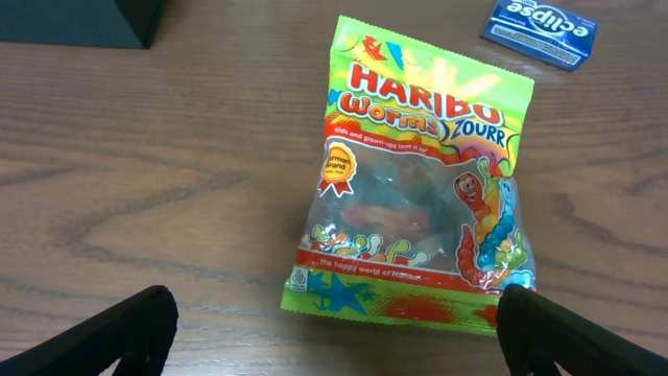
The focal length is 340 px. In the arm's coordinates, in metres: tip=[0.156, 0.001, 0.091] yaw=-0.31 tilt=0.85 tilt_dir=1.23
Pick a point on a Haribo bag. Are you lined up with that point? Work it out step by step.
Haribo bag: at (413, 252)
Going straight down, the gripper lands at: (325, 323)
Gap right in the image ≈ 0.046 m
Gap up in the image ≈ 0.035 m
Image right, in the arm's axes = (cos(yaw), sin(yaw)) = (cos(-0.31), sin(-0.31)) = (0.952, -0.305)
Image up, in the arm's axes = (-sin(yaw), cos(yaw)) = (0.305, 0.952)
Move = gap right * image right + gap up * image up = 0.046 * (0.952, -0.305) + 0.035 * (0.305, 0.952) = (0.054, 0.019) m
Goal = tip + move = (0.156, 0.001) + (0.054, 0.019) = (0.210, 0.020) m
Length of the move = sqrt(0.054^2 + 0.019^2) = 0.057 m
Lined up (within 0.02 m)? 0.057 >= 0.02, so no
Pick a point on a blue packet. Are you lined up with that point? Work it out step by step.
Blue packet: at (534, 27)
Going straight down, the gripper lands at: (325, 323)
Gap right in the image ≈ 0.155 m
Gap up in the image ≈ 0.205 m
Image right, in the arm's axes = (cos(yaw), sin(yaw)) = (cos(-0.31), sin(-0.31)) = (0.952, -0.305)
Image up, in the arm's axes = (-sin(yaw), cos(yaw)) = (0.305, 0.952)
Move = gap right * image right + gap up * image up = 0.155 * (0.952, -0.305) + 0.205 * (0.305, 0.952) = (0.210, 0.148) m
Goal = tip + move = (0.156, 0.001) + (0.210, 0.148) = (0.366, 0.149) m
Length of the move = sqrt(0.210^2 + 0.148^2) = 0.257 m
Lined up (within 0.02 m)? 0.257 >= 0.02, so no
